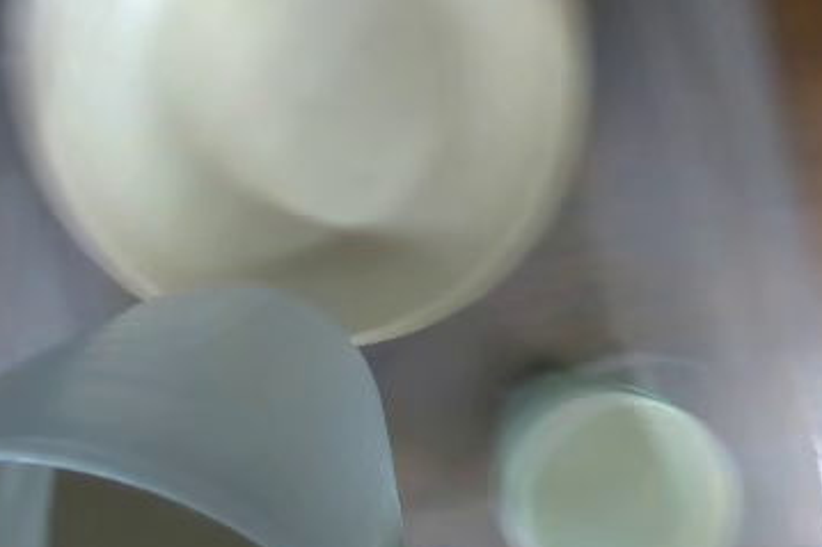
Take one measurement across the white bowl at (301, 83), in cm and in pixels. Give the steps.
Real size: about 20.3 cm
Opposite edges: (26, 132), (580, 132)
Apparent size = 580 - 26 = 554 px
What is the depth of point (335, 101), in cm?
32.0
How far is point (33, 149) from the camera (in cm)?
34.4
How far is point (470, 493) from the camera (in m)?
0.374
